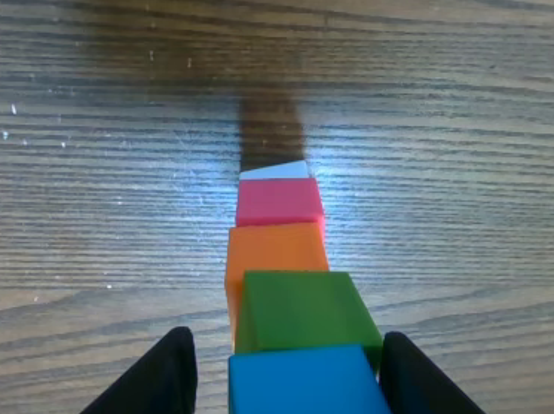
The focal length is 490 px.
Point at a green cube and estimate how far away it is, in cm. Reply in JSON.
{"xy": [305, 310], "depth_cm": 9.7}
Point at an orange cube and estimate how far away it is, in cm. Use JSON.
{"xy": [275, 253], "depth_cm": 12.6}
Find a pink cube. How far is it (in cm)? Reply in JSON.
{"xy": [278, 201], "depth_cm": 14.9}
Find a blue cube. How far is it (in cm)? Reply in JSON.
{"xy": [309, 408], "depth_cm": 7.6}
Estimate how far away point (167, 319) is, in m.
0.218
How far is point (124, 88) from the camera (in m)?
0.172
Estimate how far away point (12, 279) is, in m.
0.205
